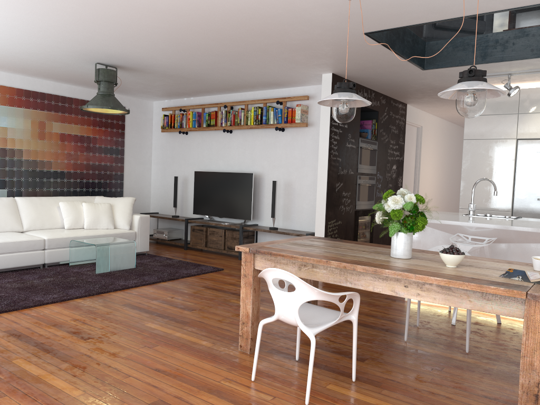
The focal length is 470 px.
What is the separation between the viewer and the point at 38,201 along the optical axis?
6.17m

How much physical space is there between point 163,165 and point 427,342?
234 inches

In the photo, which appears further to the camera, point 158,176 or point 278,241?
point 158,176

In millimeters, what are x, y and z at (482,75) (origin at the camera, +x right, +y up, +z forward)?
(1219, 728, 2685)

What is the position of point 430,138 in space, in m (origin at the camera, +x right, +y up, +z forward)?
(2.97, 1.18, 8.66)

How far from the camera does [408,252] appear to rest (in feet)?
9.63

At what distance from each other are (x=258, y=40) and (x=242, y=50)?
1.42 feet

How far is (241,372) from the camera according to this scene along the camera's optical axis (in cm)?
290

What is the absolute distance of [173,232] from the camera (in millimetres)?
7866

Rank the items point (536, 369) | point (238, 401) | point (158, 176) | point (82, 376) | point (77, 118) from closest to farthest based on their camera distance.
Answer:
point (536, 369) < point (238, 401) < point (82, 376) < point (77, 118) < point (158, 176)

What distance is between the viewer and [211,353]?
3.19 metres

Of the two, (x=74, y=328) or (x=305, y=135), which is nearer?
(x=74, y=328)

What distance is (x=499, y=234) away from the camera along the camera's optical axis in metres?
4.24

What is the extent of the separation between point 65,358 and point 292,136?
14.6ft

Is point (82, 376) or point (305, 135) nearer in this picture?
point (82, 376)

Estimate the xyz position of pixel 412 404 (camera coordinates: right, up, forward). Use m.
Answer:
(0.78, -1.11, 2.57)

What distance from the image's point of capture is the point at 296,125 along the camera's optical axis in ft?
21.1

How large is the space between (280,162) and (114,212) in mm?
2468

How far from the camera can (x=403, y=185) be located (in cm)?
799

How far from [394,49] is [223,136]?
3515 mm

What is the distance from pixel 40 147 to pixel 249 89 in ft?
10.5

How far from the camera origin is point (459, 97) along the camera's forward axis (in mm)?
2712

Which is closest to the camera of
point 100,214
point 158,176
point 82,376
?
point 82,376
